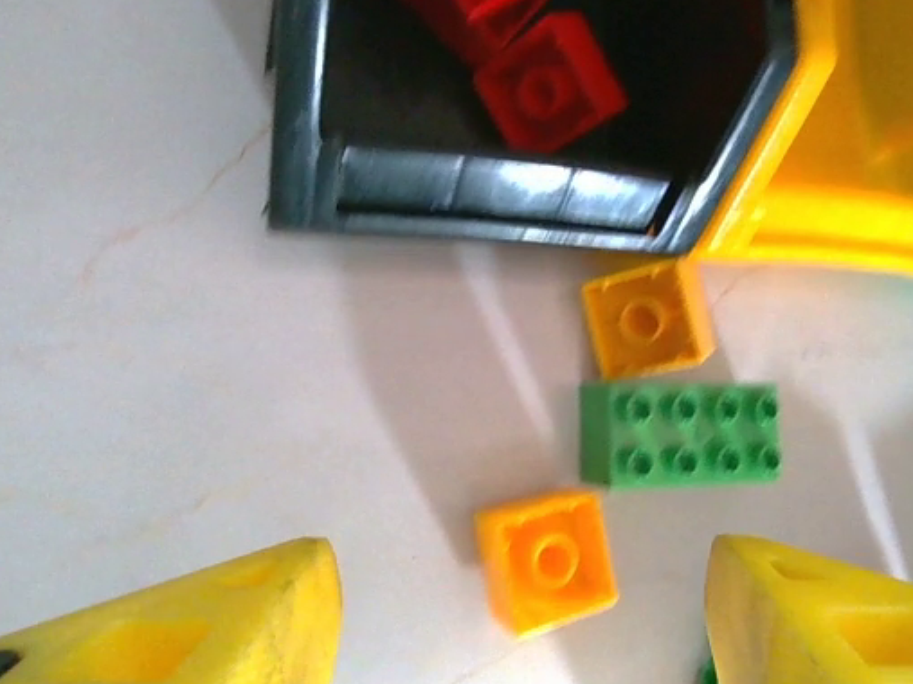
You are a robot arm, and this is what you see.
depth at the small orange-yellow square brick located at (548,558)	195 mm
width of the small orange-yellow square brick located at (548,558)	35 mm
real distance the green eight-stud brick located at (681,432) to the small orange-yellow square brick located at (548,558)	56 mm
